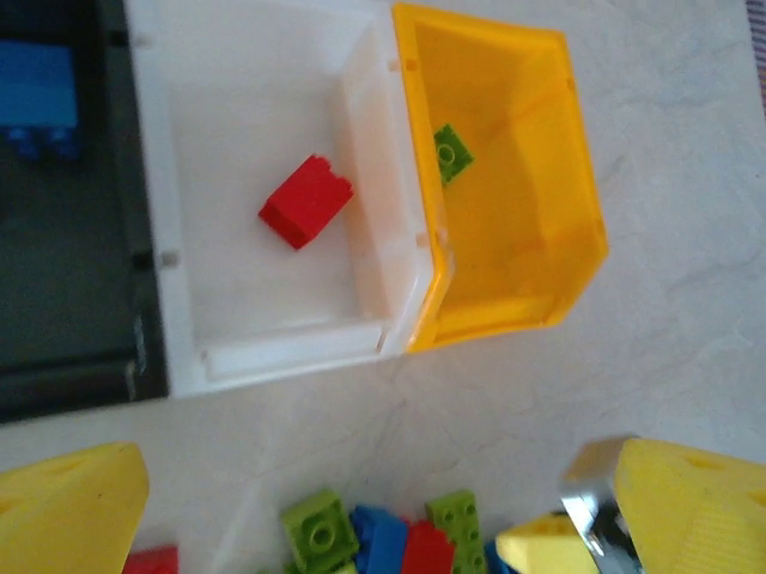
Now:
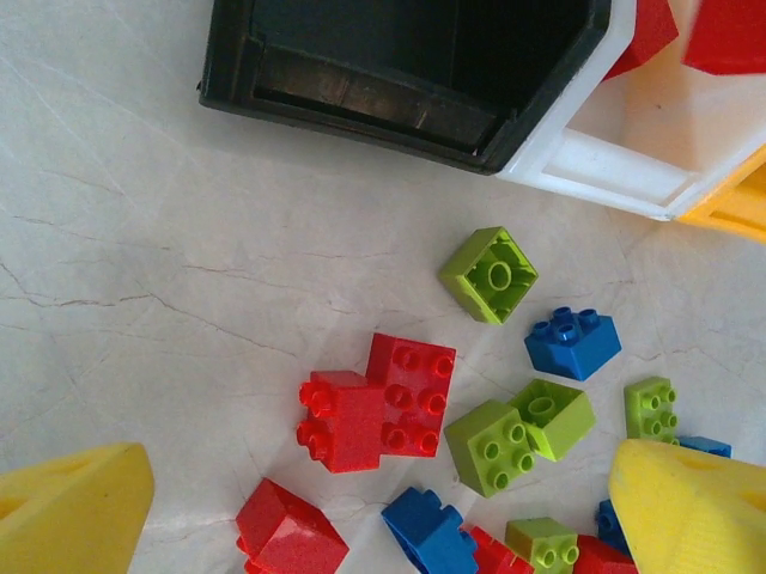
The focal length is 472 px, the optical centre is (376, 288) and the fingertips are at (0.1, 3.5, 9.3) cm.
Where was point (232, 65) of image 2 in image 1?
out of view
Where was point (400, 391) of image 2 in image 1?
out of view
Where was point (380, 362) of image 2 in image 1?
out of view
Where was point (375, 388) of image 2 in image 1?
out of view
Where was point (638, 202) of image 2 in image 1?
[346, 360]
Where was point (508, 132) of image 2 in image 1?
[138, 373]
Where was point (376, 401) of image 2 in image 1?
out of view
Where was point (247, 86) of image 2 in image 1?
out of view
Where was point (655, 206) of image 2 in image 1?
[368, 355]
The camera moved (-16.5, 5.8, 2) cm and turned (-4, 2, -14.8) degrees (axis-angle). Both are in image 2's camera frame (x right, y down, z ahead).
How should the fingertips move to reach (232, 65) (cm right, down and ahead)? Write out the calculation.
In image 1: out of view, so can't triangulate
Estimated depth ≈ 14.0 cm
Right of the camera = (x − centre x) × depth / focal length = (232 − 376) × 14.0 / 472 = -4.3 cm
Down from the camera = (y − centre y) × depth / focal length = (65 − 288) × 14.0 / 472 = -6.6 cm
Offset = (right, down, depth) − fingertips = (-4.3, -6.6, 14.0) − (0.1, 3.5, 9.3) = (-4.4, -10.1, 4.7) cm
Between the fingers? no
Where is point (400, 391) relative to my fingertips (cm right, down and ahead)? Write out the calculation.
In image 1: out of view, so can't triangulate
Estimated depth ≈ 18.8 cm
Right of the camera = (x − centre x) × depth / focal length = (400 − 376) × 18.8 / 472 = 1.0 cm
Down from the camera = (y − centre y) × depth / focal length = (391 − 288) × 18.8 / 472 = 4.1 cm
Offset = (right, down, depth) − fingertips = (1.0, 4.1, 18.8) − (0.1, 3.5, 9.3) = (0.9, 0.6, 9.5) cm
Between the fingers? no
